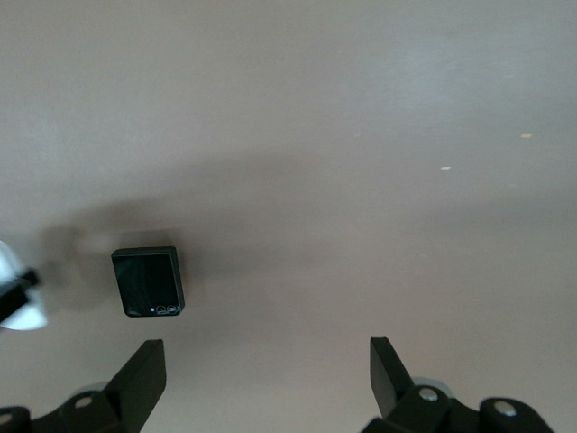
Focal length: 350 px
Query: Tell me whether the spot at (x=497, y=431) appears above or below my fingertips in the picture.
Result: The spot at (x=497, y=431) appears below the fingertips in the picture.
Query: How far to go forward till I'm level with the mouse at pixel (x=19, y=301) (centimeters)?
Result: For the fingertips to be even with the mouse at pixel (x=19, y=301), the arm must advance 22.6 cm.
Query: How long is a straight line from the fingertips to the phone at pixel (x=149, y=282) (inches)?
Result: The separation between the fingertips and the phone at pixel (x=149, y=282) measures 11.1 in.
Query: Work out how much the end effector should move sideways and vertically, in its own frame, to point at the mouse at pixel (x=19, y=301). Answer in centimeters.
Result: Aligning the claw with the mouse at pixel (x=19, y=301) in the end effector's frame takes 29.6 cm to the left and 6.2 cm down.
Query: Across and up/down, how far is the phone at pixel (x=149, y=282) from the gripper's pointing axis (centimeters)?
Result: To center the phone at pixel (x=149, y=282) on the tool axis, the gripper moves 15.0 cm to the left and 4.2 cm down.
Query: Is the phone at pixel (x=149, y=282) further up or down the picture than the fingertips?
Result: The phone at pixel (x=149, y=282) is further up in the picture.
